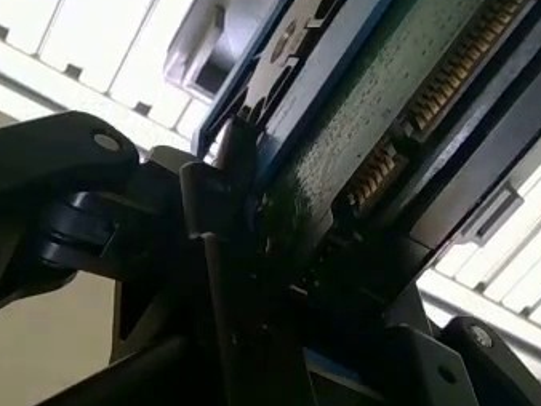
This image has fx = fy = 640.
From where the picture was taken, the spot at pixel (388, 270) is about 10.8 cm away.
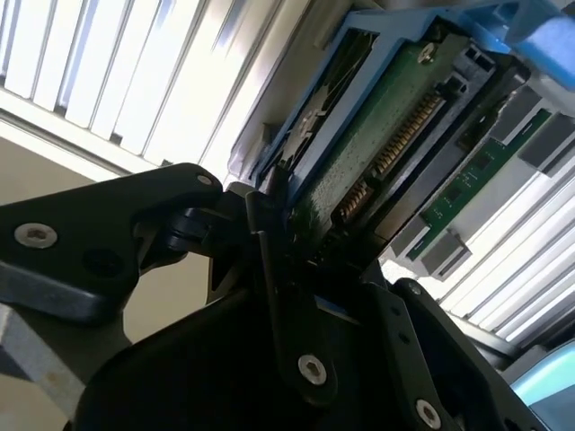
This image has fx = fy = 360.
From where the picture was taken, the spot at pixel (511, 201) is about 28.6 cm away.
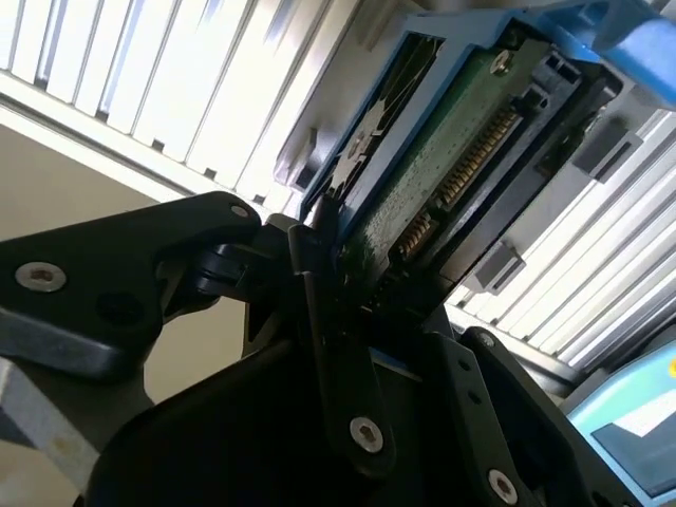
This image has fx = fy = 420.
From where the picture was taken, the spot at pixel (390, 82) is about 16.9 cm away.
